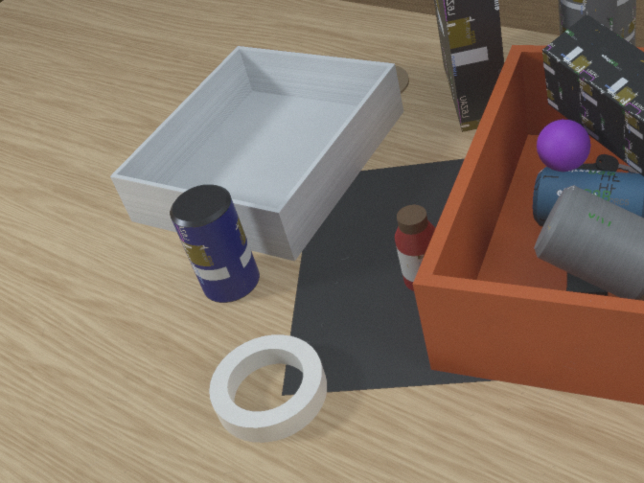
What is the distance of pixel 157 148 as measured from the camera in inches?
45.28

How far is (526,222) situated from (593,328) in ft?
0.84

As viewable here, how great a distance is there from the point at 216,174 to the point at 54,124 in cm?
33.5

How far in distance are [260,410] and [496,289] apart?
26.8 cm

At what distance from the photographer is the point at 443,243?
0.82 metres

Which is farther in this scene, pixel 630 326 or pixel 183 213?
pixel 183 213

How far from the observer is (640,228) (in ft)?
2.60

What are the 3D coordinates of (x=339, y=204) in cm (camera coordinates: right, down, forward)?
(2.1, -4.4, 107.9)

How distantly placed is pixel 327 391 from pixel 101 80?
0.76 m

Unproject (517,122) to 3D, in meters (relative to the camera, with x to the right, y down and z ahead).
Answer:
(0.223, -0.136, 1.032)

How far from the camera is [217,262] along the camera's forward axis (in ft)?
3.12

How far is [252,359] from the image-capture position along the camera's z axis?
908 millimetres

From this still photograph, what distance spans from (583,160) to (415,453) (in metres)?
0.34

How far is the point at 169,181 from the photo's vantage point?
1.18 metres

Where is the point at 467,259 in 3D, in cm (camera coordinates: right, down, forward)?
(14.4, 1.8, 89.6)

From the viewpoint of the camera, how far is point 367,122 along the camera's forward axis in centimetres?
110.9

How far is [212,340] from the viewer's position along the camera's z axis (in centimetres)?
96.3

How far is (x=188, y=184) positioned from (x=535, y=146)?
438 mm

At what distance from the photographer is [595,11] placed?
1018 mm
